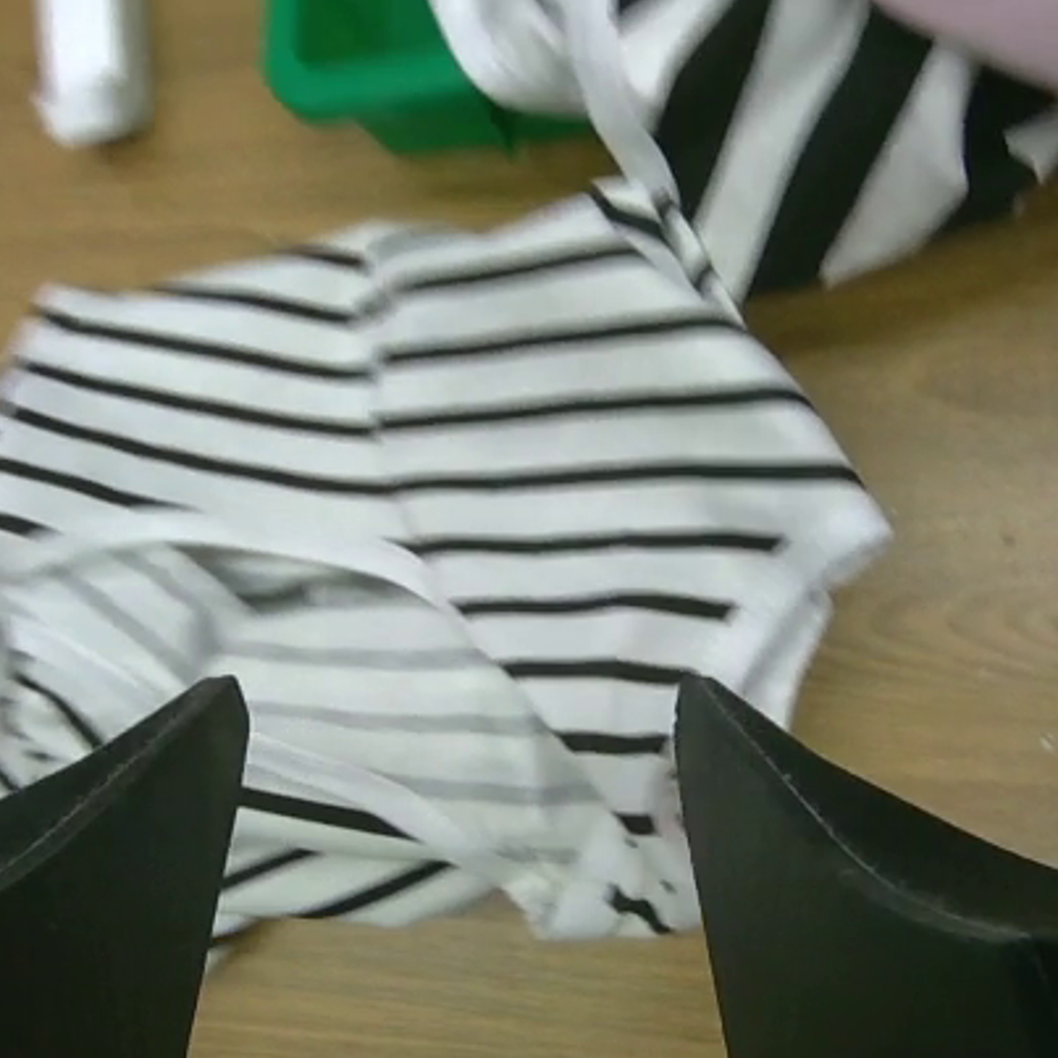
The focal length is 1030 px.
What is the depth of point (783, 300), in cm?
30.9
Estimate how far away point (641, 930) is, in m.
0.253
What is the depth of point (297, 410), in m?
0.325
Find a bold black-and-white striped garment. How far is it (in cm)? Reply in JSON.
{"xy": [452, 486], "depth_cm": 28.0}
